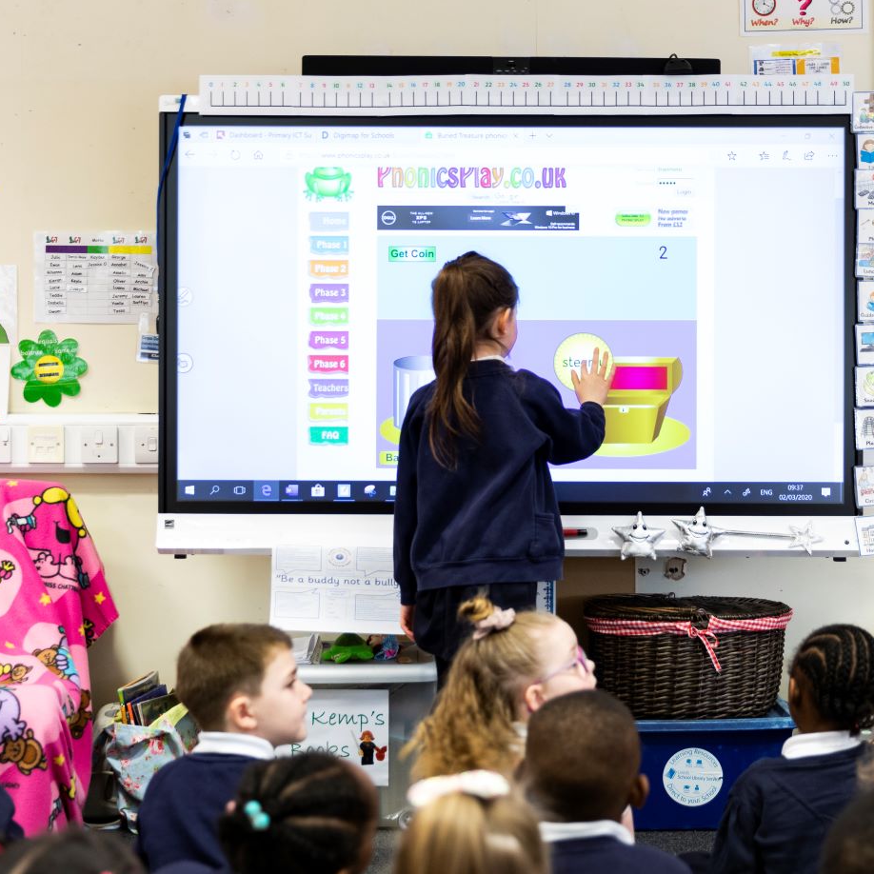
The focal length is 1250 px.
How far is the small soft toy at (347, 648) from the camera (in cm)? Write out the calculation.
Edges: (321, 652), (374, 652)
True span: about 11.8 cm
Apparent span = 374 - 321 = 53 px
Distance = focal length * true span / apparent span = 1250 * 11.8 / 53 = 278.3 cm
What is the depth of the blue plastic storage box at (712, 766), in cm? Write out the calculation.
Edges: (637, 727), (793, 727)
True span: about 34.0 cm
Apparent span = 793 - 637 = 156 px
Distance = focal length * true span / apparent span = 1250 * 34.0 / 156 = 272.4 cm
